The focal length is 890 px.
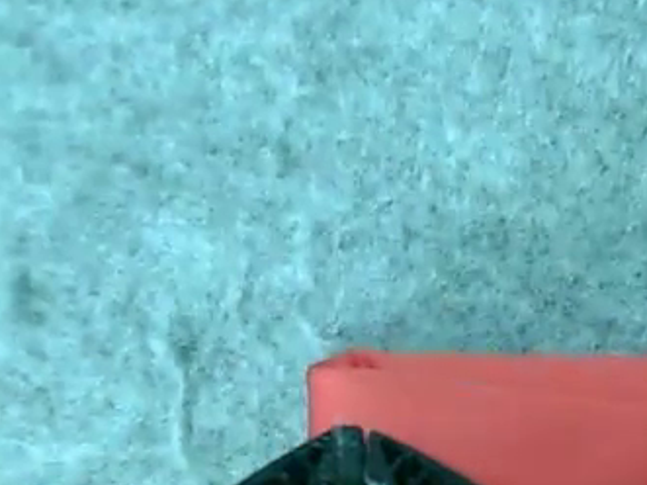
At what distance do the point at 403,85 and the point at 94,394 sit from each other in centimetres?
7.1

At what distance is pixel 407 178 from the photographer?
14.6 cm

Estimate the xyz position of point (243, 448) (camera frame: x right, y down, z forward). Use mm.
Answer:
(-13, 34, 148)

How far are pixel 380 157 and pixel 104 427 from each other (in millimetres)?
63

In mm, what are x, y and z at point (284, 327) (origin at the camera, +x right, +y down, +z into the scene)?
(-6, 14, 147)

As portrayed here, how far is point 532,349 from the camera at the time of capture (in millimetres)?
148

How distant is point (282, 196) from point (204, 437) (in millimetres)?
42

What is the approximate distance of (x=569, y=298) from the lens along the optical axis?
0.483ft

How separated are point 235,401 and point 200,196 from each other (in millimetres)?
34

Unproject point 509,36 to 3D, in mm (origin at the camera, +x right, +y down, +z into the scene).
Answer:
(30, -33, 144)

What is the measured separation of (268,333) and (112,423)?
0.029 metres

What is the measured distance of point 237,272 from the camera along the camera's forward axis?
0.480 ft

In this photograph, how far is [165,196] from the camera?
14.5 cm

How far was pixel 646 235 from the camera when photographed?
0.146 meters

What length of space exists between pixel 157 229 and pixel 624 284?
78 millimetres

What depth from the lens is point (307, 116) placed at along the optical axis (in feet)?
0.475

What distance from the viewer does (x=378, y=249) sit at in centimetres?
14.7

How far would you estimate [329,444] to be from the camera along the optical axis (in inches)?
4.84
